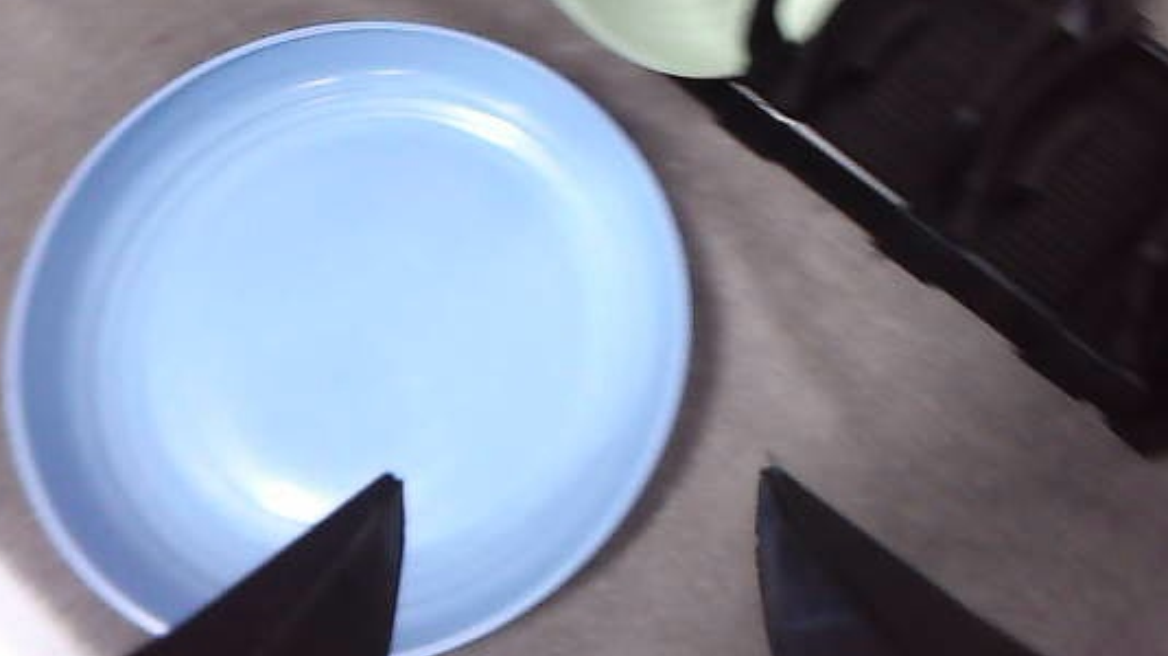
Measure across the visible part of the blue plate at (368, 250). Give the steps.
Actual span ≈ 20.0 cm
Edges: (18, 291), (683, 382)
Span in pixels = √((683 − 18)² + (382 − 291)²) = 671 px
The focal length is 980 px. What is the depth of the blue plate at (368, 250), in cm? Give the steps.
Distance from the camera = focal length × actual span / span in pixels = 980 × 20.0 / 671 = 29.2 cm
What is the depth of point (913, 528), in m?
0.299
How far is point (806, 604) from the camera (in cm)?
9.9
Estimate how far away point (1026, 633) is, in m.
0.290
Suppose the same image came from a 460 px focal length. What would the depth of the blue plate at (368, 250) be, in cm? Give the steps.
Distance from the camera = focal length × actual span / span in pixels = 460 × 20.0 / 671 = 13.7 cm
